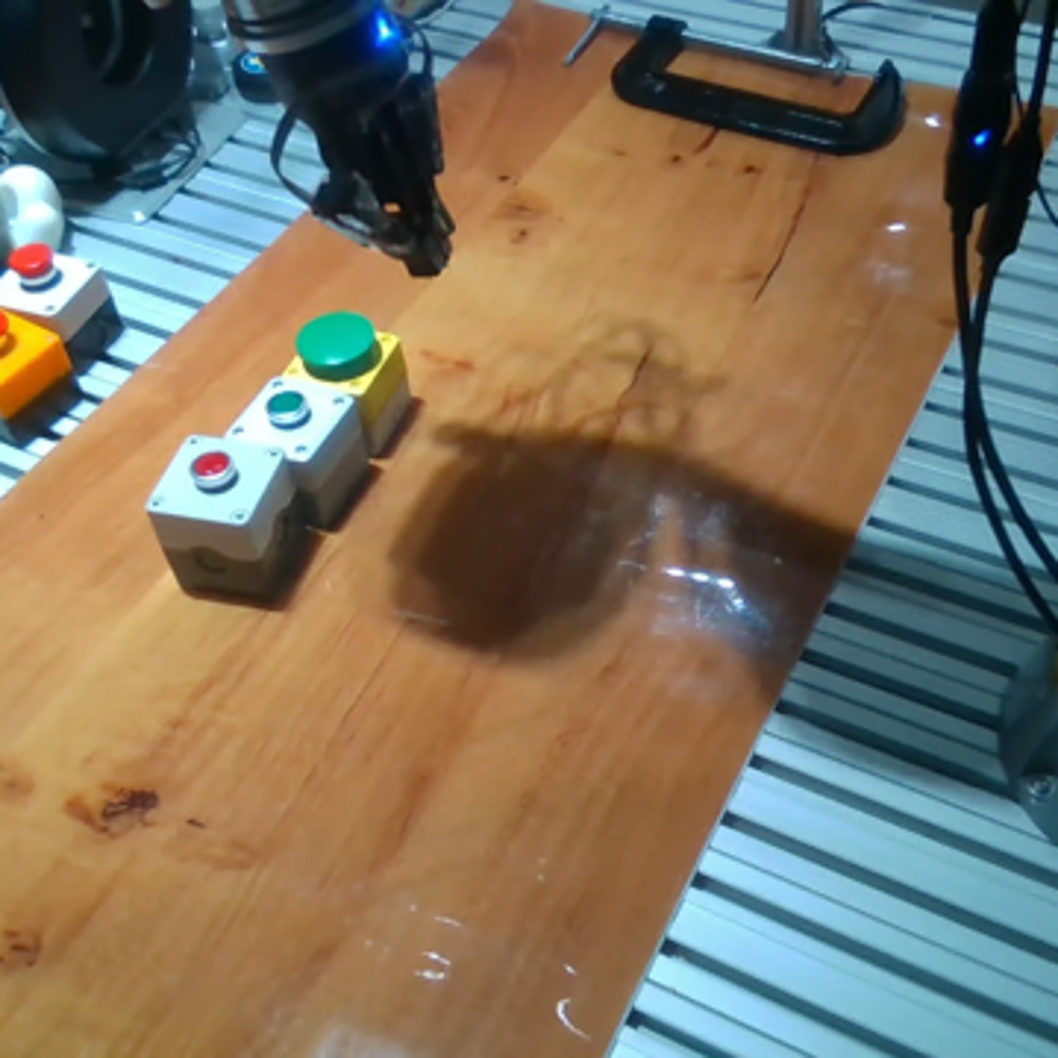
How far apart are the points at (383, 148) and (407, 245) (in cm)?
7.1
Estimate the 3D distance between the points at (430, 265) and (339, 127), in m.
0.119
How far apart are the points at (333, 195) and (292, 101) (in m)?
0.053
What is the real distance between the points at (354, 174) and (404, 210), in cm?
3.8
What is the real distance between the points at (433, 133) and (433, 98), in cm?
2.1
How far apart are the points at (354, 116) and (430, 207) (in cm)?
9.2
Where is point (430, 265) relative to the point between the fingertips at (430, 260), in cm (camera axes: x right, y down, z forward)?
0.2, 0.7, -1.5
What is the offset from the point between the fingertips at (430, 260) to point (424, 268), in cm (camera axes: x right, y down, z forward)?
-0.1, 0.9, -2.0
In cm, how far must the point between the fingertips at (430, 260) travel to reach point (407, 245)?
3.4
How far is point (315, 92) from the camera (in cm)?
72.2
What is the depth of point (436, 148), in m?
0.823
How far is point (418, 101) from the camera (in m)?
0.808
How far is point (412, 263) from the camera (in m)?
0.831
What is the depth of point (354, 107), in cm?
72.9
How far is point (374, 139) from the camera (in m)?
0.760
